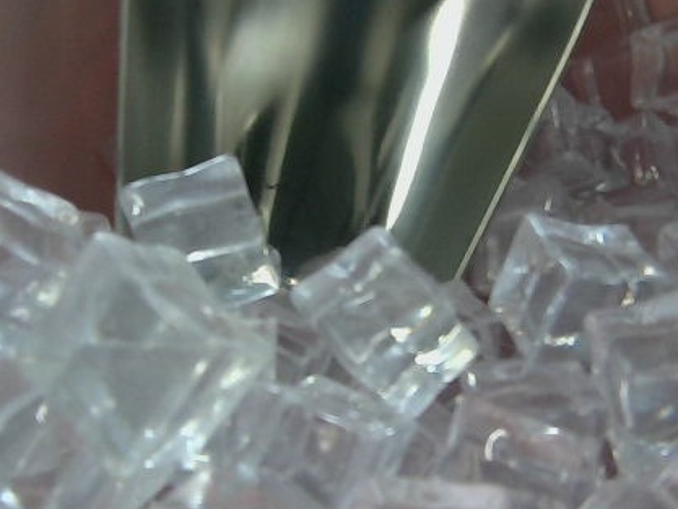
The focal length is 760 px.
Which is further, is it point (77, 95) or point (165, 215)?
point (77, 95)

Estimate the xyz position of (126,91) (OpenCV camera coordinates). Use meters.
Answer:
(-0.050, -0.038, 0.176)

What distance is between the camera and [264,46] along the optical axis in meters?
0.18

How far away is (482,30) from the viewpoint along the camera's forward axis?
18.4cm

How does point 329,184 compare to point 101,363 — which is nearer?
point 101,363

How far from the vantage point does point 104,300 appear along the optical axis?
0.10m

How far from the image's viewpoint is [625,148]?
194 millimetres

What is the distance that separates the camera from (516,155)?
0.18 meters

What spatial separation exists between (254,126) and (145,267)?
0.09 meters

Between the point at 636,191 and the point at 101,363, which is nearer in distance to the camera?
the point at 101,363

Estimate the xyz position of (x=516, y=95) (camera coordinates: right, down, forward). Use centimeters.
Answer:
(4.3, -3.8, 18.1)

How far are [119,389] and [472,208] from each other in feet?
0.35

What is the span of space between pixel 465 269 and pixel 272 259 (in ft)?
0.18

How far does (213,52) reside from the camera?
18.2 cm

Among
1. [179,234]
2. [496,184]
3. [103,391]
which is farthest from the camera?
[496,184]

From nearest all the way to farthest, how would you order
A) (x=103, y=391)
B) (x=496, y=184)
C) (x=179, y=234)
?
(x=103, y=391) → (x=179, y=234) → (x=496, y=184)

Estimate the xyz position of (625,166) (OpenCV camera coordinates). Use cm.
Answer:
(7.4, -2.3, 19.3)

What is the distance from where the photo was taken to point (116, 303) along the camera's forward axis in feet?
0.31

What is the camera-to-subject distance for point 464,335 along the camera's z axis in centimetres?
13.2

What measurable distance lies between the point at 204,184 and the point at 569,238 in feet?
0.24

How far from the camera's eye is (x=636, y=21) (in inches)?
8.06
